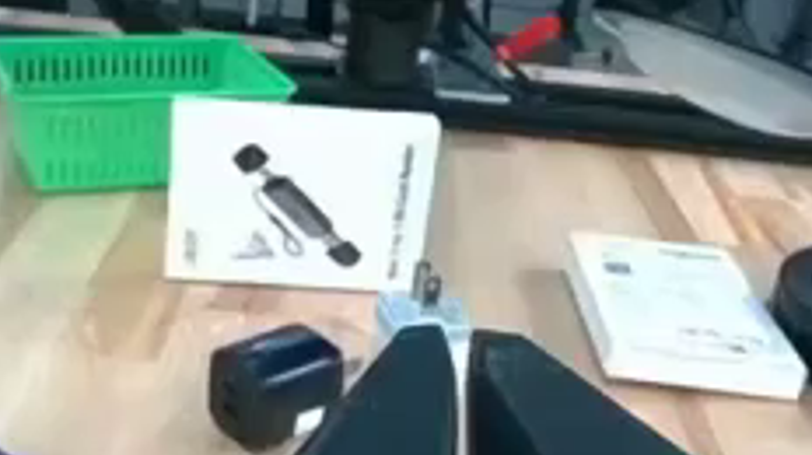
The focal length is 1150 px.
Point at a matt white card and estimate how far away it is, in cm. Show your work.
Location: (295, 180)
Endpoints: (168, 187), (429, 205)
Span in pixels = sqrt((429 - 168)^2 + (205 - 187)^2) = 262 px
True span ≈ 11.6 cm
Distance = focal length * true span / span in pixels = 1150 * 11.6 / 262 = 50.9 cm
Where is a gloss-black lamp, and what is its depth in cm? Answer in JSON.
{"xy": [764, 12], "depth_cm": 41.0}
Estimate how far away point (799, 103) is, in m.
0.412
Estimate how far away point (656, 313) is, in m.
0.500
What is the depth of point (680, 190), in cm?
70.3
